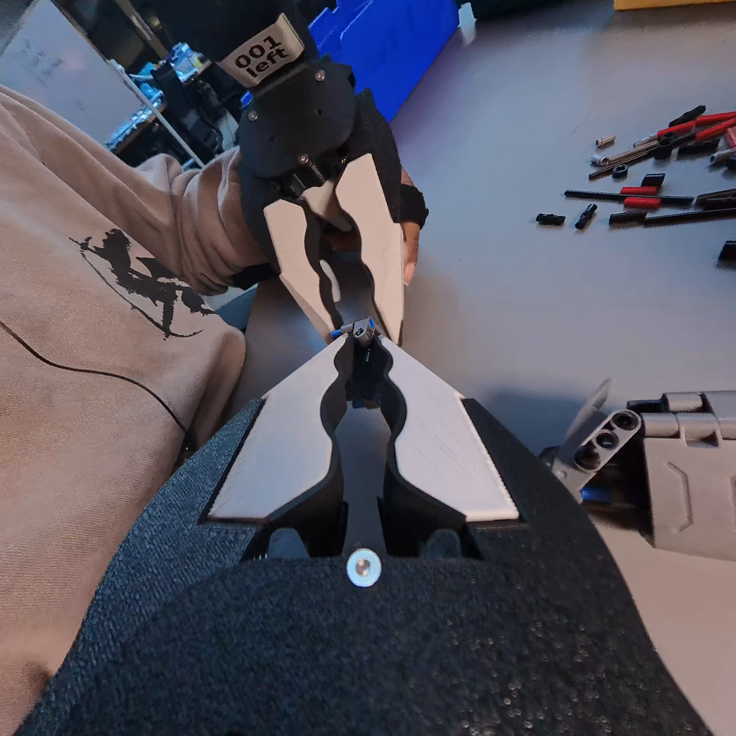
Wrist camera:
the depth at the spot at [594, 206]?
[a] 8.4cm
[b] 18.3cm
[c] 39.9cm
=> b
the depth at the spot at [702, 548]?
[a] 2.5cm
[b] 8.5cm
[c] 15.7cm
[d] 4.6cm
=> b
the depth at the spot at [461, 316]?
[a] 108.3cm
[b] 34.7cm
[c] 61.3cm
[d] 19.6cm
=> d
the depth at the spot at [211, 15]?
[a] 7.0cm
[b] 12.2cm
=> b
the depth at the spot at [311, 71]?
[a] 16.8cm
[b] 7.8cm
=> a
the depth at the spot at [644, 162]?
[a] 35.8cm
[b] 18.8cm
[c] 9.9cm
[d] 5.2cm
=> b
